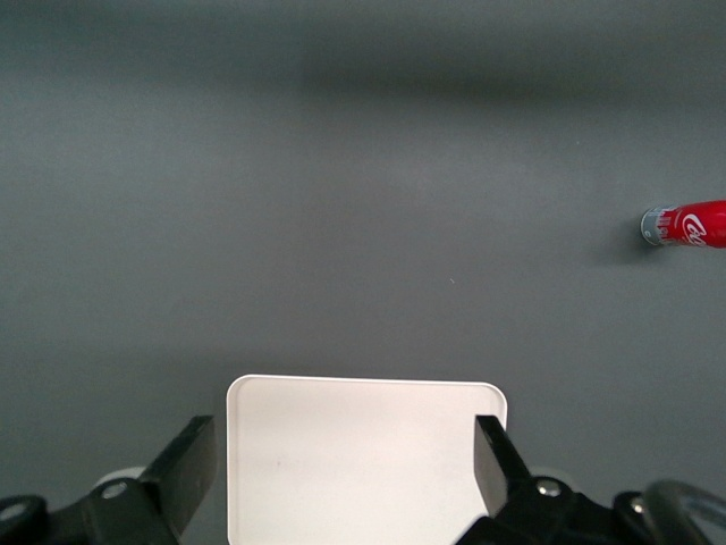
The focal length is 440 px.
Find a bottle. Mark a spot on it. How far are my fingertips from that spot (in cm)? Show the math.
Where the fingertips would meet: pixel (340, 423), depth: about 15.5 cm
Bottle: pixel (685, 223), depth: about 49.3 cm
Ahead = object depth - fingertip depth = 49.3 - 15.5 = 33.8 cm
Right of the fingertips: about 37.2 cm
Down from the fingertips: about -11.0 cm
Distance = sqrt(ahead^2 + right^2 + down^2) = sqrt(33.8^2 + 37.2^2 + (-11.0)^2) = 51.5 cm
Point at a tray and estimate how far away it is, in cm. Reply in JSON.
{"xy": [365, 454], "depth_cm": 59.9}
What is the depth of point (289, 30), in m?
0.55
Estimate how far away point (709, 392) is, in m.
0.59
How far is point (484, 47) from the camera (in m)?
0.55
